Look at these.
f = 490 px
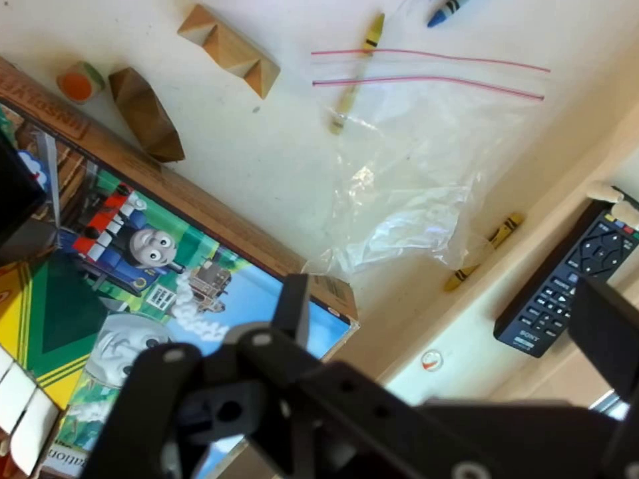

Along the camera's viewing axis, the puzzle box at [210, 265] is 321 millimeters out.
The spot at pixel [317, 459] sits 100 millimeters from the camera.
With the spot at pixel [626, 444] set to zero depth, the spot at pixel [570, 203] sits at 255 millimeters.
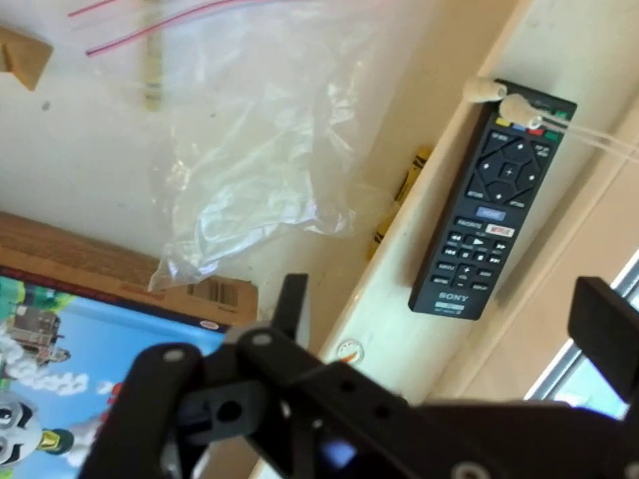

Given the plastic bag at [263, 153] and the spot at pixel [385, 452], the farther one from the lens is the plastic bag at [263, 153].
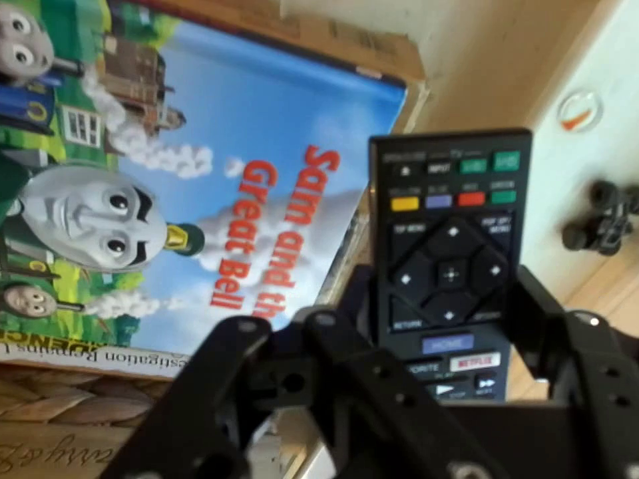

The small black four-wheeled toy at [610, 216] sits 219 millimeters from the camera.
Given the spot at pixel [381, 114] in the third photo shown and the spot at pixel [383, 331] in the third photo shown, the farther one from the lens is the spot at pixel [381, 114] in the third photo shown.
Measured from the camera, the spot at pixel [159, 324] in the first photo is 337 millimeters away.
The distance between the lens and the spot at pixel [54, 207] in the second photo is 308 millimeters.
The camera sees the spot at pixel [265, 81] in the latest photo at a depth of 191 millimeters.
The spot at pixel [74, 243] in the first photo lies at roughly 304 millimeters from the camera.
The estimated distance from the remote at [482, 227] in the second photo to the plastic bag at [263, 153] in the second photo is 120 millimeters.
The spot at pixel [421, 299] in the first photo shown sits 429 millimeters from the camera.
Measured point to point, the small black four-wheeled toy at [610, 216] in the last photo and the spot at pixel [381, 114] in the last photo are 118 millimeters apart.
